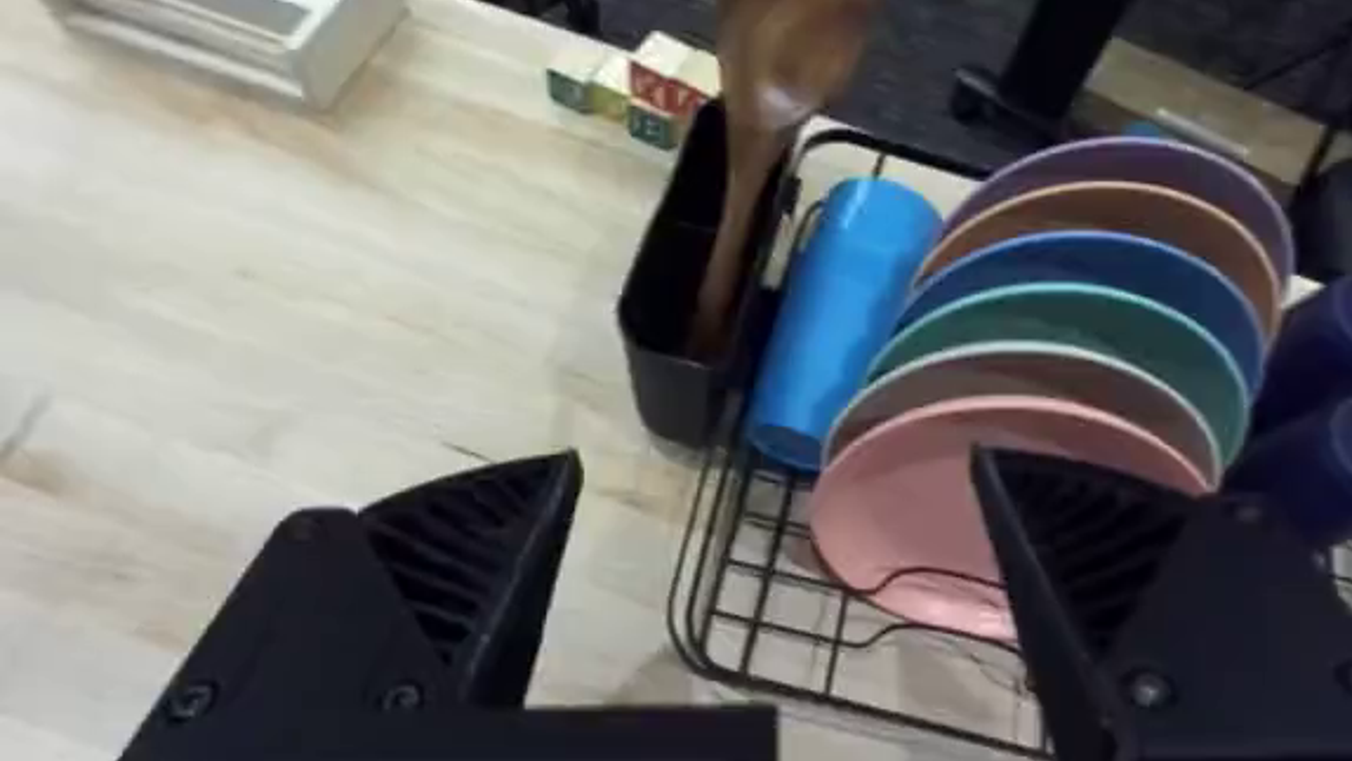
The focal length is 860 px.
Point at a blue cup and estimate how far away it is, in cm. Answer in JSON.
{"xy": [856, 265], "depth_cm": 44.4}
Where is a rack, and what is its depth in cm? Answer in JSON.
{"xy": [783, 634], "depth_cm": 44.4}
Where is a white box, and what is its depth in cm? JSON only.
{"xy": [279, 31], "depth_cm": 53.5}
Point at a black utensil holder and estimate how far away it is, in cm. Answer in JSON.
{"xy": [684, 385], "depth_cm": 37.8}
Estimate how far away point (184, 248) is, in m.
0.498
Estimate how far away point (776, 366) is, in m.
0.430
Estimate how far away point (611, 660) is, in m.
0.427
